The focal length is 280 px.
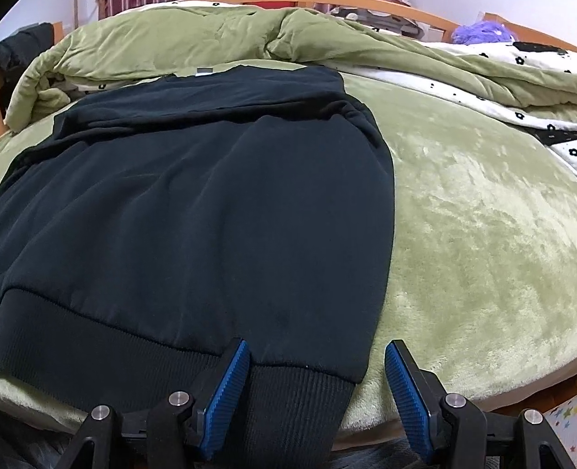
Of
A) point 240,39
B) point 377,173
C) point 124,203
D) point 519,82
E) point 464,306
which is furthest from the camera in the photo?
point 240,39

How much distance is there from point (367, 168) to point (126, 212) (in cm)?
18.0

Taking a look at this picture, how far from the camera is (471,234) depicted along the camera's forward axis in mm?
186

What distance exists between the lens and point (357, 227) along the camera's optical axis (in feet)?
0.544

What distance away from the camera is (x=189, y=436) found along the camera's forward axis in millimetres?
59

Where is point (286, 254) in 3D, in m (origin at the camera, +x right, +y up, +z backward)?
(-0.001, -0.011, -0.152)

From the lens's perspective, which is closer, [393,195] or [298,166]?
[393,195]

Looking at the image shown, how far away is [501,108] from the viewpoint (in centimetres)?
47.6

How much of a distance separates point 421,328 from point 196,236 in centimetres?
13.6

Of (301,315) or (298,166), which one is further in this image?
(298,166)

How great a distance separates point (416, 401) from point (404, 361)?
0.024m

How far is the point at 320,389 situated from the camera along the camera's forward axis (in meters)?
0.104

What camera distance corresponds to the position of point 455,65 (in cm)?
50.5

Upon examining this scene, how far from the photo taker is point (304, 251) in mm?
154

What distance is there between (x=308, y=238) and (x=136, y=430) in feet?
0.421

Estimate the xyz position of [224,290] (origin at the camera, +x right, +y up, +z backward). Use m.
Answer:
(-0.033, -0.028, -0.138)

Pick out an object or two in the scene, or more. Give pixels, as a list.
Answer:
- flowered white quilt [540, 81]

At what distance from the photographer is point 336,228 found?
0.165m
